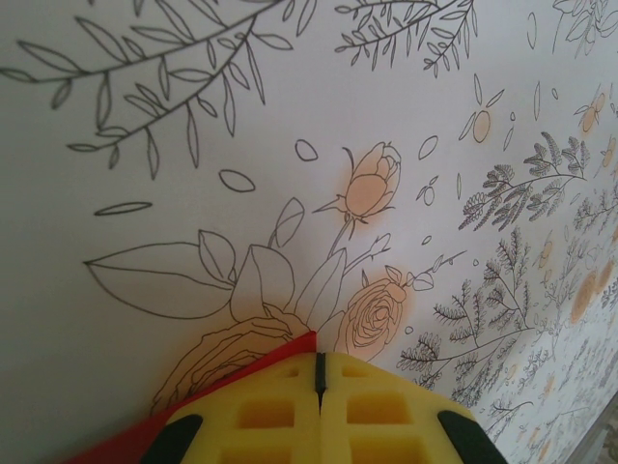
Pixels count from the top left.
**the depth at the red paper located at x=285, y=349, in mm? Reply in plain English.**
About 86 millimetres.

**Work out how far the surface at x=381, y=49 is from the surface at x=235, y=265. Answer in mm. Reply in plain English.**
approx 54 millimetres

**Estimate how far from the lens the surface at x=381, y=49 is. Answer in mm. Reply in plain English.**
78 millimetres, roughly.

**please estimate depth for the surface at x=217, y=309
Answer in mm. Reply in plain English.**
Maybe 72 millimetres.

